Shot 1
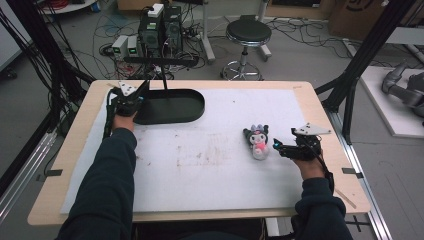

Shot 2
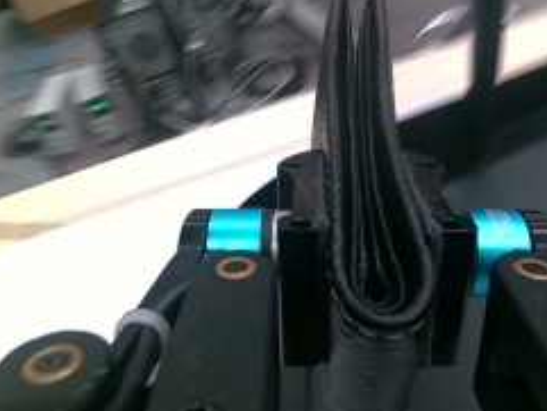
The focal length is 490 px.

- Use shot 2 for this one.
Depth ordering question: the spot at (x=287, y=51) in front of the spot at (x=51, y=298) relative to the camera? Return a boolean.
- False
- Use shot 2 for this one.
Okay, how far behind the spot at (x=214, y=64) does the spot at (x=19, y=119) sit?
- 0.25 meters
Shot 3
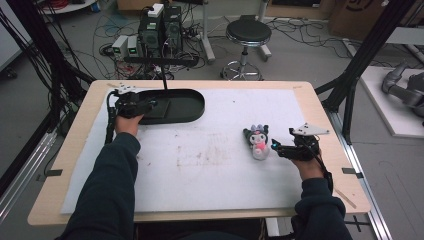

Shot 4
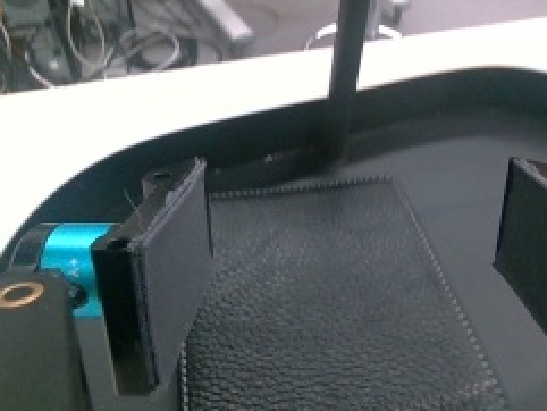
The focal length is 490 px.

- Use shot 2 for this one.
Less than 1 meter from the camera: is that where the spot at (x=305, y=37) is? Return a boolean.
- False
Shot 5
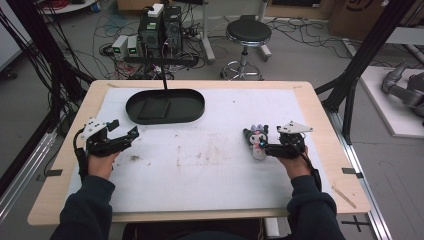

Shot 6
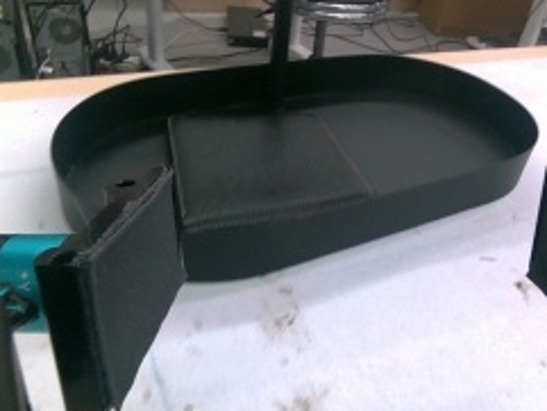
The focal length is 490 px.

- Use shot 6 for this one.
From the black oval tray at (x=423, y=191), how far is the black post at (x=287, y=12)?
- 0.15 meters
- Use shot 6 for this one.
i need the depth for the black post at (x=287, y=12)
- 0.31 meters
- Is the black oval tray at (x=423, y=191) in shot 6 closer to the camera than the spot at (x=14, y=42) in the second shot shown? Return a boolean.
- True
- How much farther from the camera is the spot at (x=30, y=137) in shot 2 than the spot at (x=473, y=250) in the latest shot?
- 1.39 meters
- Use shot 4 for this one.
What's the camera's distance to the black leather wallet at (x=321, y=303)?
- 0.18 meters
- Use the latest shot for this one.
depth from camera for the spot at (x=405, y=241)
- 0.25 meters
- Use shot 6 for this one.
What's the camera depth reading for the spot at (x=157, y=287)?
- 0.09 meters
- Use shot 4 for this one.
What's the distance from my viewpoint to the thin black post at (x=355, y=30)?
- 0.19 meters
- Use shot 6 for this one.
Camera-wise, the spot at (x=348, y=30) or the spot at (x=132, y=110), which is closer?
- The spot at (x=132, y=110)
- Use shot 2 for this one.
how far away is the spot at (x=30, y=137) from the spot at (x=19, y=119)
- 0.17 meters
